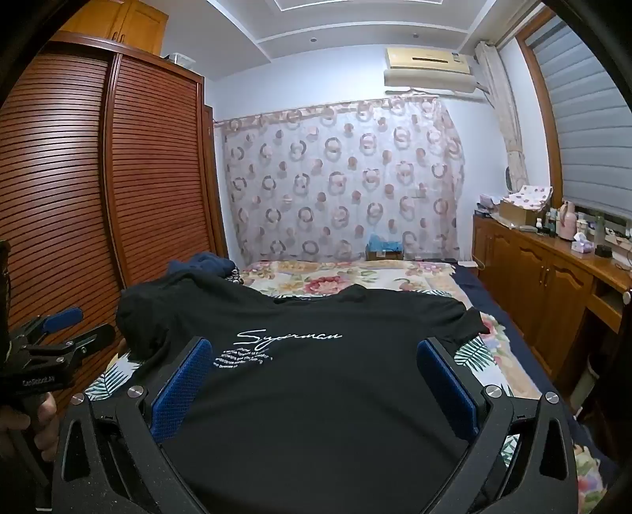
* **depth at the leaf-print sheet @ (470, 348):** 34.0 centimetres
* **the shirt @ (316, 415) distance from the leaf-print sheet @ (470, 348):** 27.3 centimetres
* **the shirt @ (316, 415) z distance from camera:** 26.3 centimetres
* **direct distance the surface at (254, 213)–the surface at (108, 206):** 171.8 centimetres
